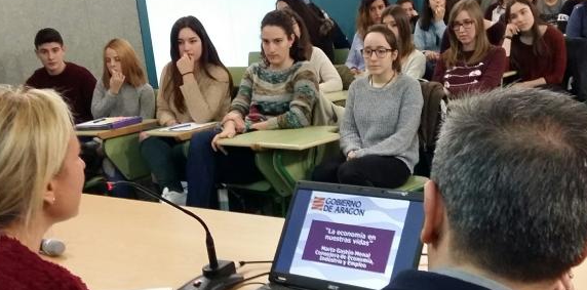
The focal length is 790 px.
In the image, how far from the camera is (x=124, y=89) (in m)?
5.12

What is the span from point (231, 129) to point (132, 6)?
3072mm

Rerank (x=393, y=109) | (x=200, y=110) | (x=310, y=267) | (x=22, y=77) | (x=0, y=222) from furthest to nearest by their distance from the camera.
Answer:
(x=22, y=77) → (x=200, y=110) → (x=393, y=109) → (x=310, y=267) → (x=0, y=222)

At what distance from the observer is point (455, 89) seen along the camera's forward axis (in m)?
4.61

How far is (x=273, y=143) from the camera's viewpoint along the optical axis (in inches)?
142

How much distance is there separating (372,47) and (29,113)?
243 centimetres

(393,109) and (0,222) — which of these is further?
(393,109)

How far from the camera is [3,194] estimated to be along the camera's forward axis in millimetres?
1365

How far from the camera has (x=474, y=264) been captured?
0.85 meters

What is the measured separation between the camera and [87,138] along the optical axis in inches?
188

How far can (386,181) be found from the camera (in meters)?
3.48

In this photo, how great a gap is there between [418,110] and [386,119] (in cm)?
16

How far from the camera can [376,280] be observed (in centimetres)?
165

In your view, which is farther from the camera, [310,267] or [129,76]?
[129,76]

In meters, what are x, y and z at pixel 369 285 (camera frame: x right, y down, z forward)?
(0.16, 0.30, 1.65)

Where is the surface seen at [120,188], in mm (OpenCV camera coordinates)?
(-978, 246, 4544)

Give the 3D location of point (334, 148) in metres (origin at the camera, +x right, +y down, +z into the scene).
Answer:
(0.21, 0.02, 4.03)

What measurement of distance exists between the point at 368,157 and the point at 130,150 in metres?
1.68

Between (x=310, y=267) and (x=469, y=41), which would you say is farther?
(x=469, y=41)

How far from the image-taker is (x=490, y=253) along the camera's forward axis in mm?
842

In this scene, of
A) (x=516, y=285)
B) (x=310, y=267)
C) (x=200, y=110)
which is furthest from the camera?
(x=200, y=110)

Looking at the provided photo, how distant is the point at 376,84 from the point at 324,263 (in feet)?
6.98

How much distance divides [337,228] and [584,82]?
4.03 m
